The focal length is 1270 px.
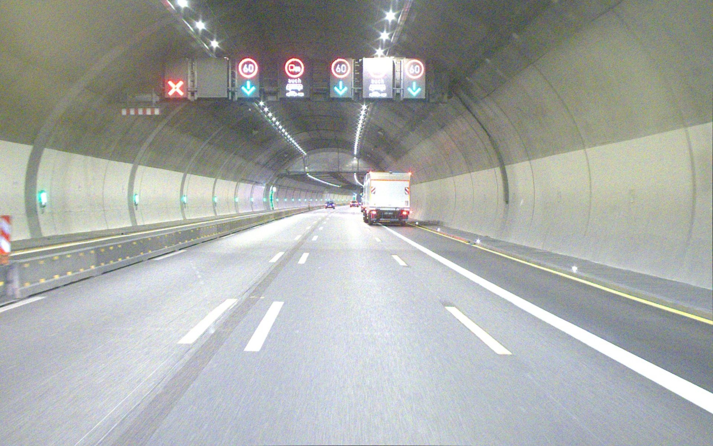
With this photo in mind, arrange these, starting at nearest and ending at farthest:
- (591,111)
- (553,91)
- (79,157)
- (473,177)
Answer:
(591,111), (553,91), (79,157), (473,177)

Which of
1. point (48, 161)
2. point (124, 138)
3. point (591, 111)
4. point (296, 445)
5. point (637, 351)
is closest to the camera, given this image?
point (296, 445)

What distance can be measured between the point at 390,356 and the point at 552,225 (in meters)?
30.0

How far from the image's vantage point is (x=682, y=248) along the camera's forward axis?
25695 mm

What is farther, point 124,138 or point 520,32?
point 124,138

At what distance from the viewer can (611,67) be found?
2845cm

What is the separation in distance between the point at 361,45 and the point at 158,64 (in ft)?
33.0

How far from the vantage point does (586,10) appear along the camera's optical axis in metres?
26.7

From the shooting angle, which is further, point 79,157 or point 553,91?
point 79,157

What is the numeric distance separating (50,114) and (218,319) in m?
25.1

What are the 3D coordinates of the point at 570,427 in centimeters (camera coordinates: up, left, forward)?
(-145, -151, 886)

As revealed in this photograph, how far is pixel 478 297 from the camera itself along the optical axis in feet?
71.1

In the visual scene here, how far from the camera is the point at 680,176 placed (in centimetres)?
2636

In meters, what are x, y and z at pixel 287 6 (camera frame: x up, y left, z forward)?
(7.25, 2.30, 43.85)

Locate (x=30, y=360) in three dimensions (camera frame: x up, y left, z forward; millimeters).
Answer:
(-1302, 2982, 11728)

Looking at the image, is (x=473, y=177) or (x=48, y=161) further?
(x=473, y=177)

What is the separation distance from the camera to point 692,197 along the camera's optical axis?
25.5m

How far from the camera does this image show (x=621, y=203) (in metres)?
32.1

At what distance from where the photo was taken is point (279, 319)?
16364 millimetres

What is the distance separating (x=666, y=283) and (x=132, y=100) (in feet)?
89.1

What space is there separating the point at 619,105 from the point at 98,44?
16.1 metres

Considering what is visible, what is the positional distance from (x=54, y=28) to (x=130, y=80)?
513 inches

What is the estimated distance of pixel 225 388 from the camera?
10.5 metres
